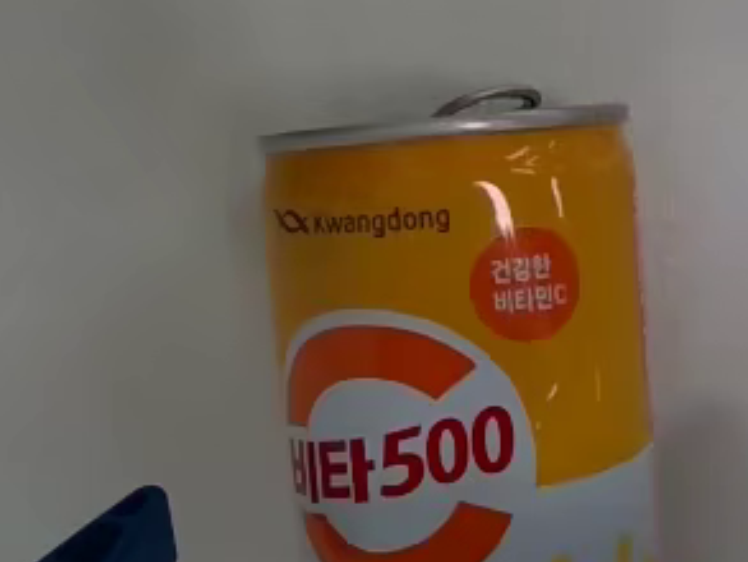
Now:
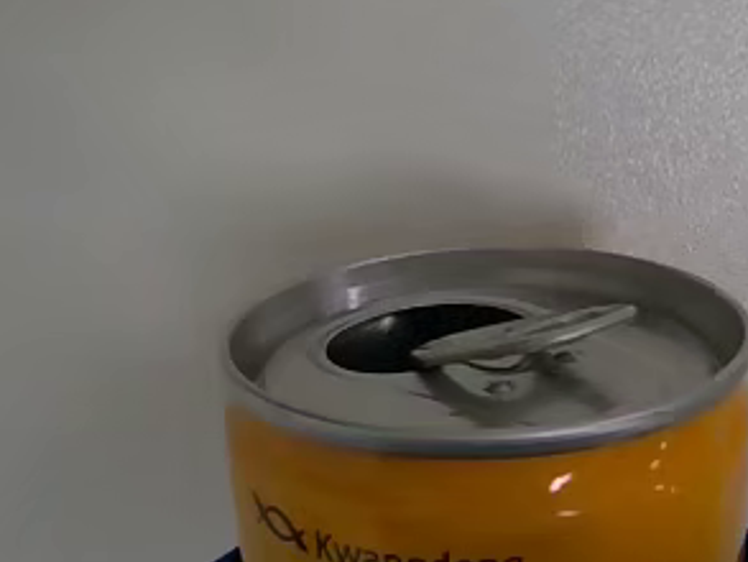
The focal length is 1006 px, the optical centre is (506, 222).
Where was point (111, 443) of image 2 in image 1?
[208, 323]
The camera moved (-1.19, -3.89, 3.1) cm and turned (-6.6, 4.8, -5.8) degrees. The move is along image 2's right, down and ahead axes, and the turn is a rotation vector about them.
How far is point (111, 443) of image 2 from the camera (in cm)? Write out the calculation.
Match in image 1: (208, 323)
Lens distortion: small
Without the rotation = (208, 323) rotated by (6.6, -4.8, 5.8) degrees = (112, 172)
Disparity in y = 172 - 443 = -271 px
Pixels from centre = 172 - 222 = -50 px
Depth = (focal length · move down - pixels from centre · move ahead) / disparity = (1006 · (-3.89) - (-50) · 3.1) / (-271) = (-3913.34 - (-155)) / (-271) = -3758.34 / (-271) = 13.9 cm
